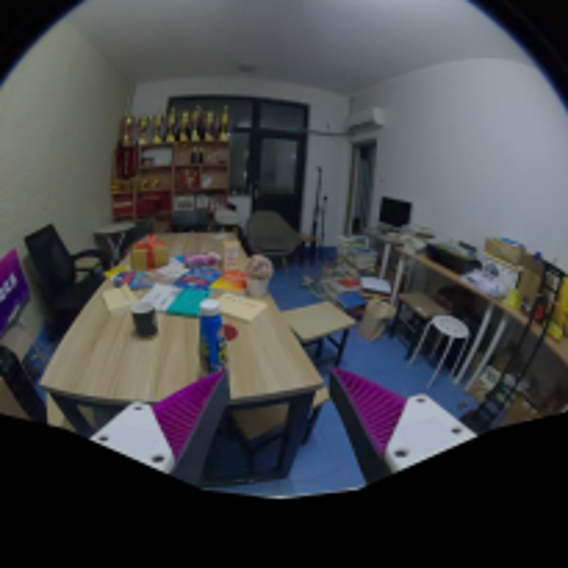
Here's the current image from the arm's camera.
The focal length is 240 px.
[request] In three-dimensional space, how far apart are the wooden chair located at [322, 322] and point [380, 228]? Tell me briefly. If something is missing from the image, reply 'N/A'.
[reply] That's roughly 2.13 m.
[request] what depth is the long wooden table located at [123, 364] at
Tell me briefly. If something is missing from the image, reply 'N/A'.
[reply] 0.53 m.
